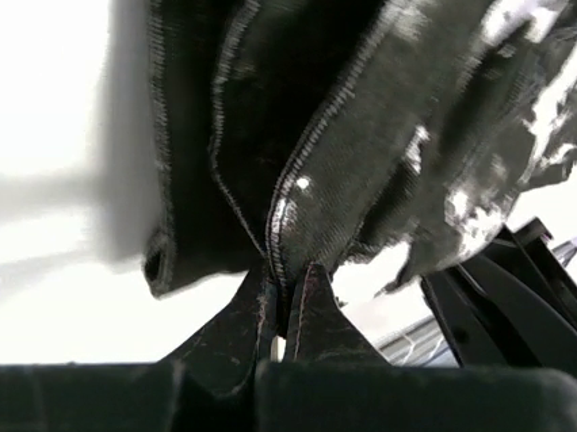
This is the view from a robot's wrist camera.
Depth to the trousers at pixel (432,62), please. I need it in cm. Format: JSON -> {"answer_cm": 16.2}
How far off is the spot at (218,220) from whoever took this picture, in cm? Format: JSON -> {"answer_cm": 17.4}
Could you check which is nearer to the camera, the spot at (224,294) or the spot at (253,106)? Format: JSON -> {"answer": "spot at (253,106)"}
what is distance of the spot at (218,350) to the camera
I need it in cm. Format: JSON -> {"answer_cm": 8.5}
how much behind the spot at (335,184) is the spot at (537,267)
I need it in cm. Format: JSON -> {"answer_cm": 10.7}
The spot at (351,133): more than 8.3cm from the lens or not? Format: JSON -> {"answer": true}
